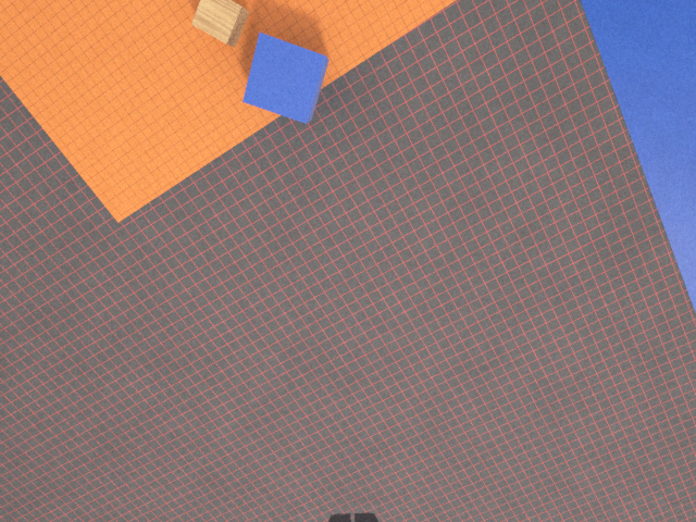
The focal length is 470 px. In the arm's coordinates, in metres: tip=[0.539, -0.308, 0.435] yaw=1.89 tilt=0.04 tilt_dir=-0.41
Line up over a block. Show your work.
Block: at (285, 78)
Where the gripper would land: (352, 200)
Error right in the image ~ -0.047 m
Error up in the image ~ 0.105 m
Image right, in the arm's axes = (cos(yaw), sin(yaw)) = (cos(1.89), sin(1.89)) = (-0.314, 0.949)
Image up, in the arm's axes = (-sin(yaw), cos(yaw)) = (-0.949, -0.314)
Move = error right * image right + error up * image up = -0.047 * (-0.314, 0.949) + 0.105 * (-0.949, -0.314) = (-0.085, -0.078) m
Goal = tip + move = (0.539, -0.308) + (-0.085, -0.078) = (0.454, -0.386) m
Distance to move = sqrt((-0.085)**2 + (-0.078)**2) = 0.115 m
Already lined up (within 0.02 m)? 0.115 >= 0.02, so no
